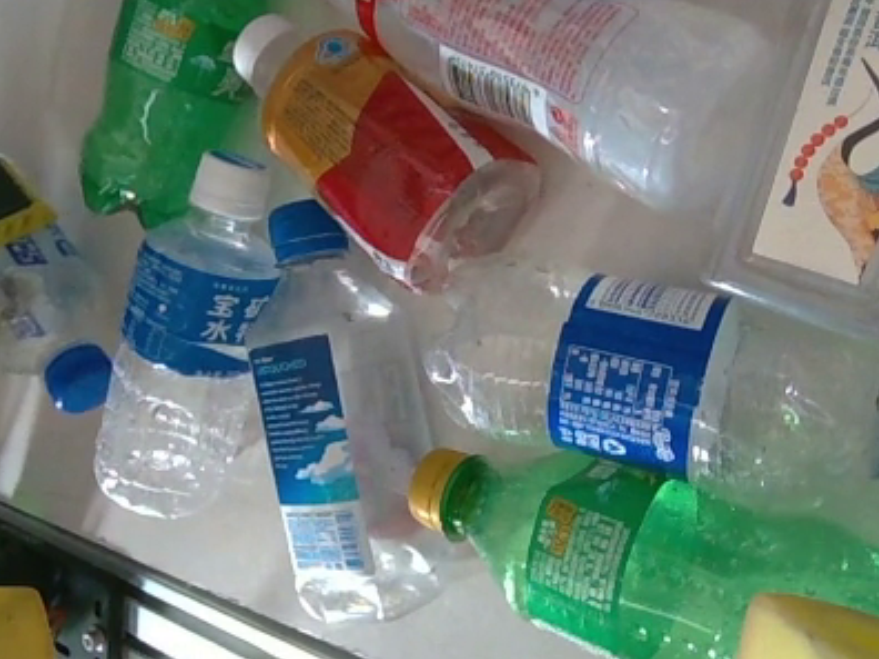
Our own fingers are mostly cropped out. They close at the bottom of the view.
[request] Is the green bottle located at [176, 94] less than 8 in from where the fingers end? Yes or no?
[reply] No
